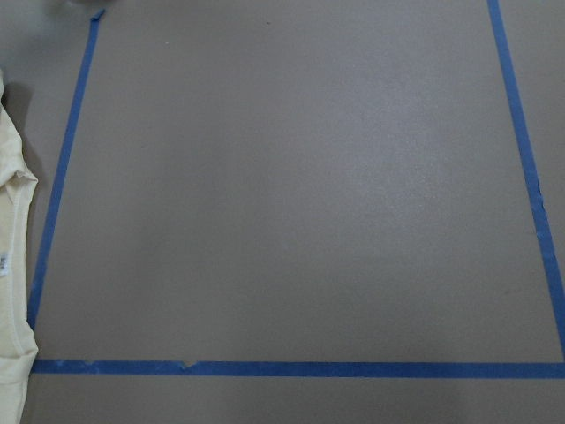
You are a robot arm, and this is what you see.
> Give me the range from the camera to point 45,316. [inches]
12.6 inches.
> What's the distance from my viewpoint to point 433,177 (inches)?
13.0 inches.
> What's the range from the camera to point 494,34 (inches)?
14.7 inches.
> Measure point 546,211 to point 93,283, straight line. [inches]
14.0 inches.
> What's the depth to point 158,108 (inches)?
15.1 inches.
> Give an estimate of the distance between point 158,108 and point 88,25. [inches]
5.6 inches.
> Please tell me the depth of point 88,25 as seen from the camera. [inches]
17.0 inches.
